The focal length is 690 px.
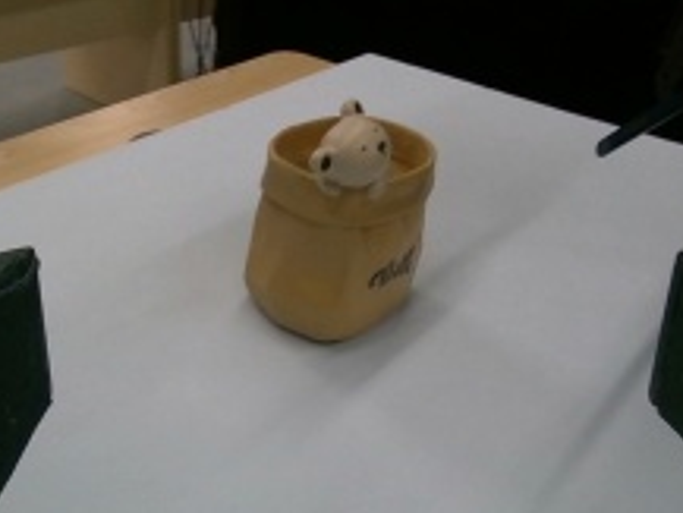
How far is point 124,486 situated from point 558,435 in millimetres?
168

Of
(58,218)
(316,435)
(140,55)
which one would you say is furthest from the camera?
(140,55)

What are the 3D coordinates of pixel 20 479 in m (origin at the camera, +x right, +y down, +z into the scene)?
(-0.112, 0.078, 0.227)

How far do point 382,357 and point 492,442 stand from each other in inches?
2.35

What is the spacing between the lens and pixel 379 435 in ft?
0.870

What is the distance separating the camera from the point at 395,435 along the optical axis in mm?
266

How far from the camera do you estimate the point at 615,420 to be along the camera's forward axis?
287 mm

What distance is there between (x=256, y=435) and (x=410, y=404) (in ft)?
0.214

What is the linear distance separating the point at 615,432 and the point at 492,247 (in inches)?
5.30

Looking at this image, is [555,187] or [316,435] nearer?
[316,435]

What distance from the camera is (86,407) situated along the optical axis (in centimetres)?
25.9

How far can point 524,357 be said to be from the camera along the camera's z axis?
31.4cm

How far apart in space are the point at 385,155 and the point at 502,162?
0.245m

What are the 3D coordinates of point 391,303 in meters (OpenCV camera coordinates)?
(0.022, 0.022, 0.313)

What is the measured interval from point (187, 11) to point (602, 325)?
1.822 meters

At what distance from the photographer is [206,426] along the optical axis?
258 mm

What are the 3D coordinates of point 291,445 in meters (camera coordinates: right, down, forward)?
(-0.019, 0.071, 0.256)

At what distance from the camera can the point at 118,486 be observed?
0.231 metres

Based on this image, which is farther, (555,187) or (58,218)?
(555,187)

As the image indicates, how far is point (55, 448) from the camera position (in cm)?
24.1

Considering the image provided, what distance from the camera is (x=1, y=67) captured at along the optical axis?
2.369m

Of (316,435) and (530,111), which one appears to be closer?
(316,435)

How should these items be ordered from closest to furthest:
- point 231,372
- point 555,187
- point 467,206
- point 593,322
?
point 231,372 → point 593,322 → point 467,206 → point 555,187
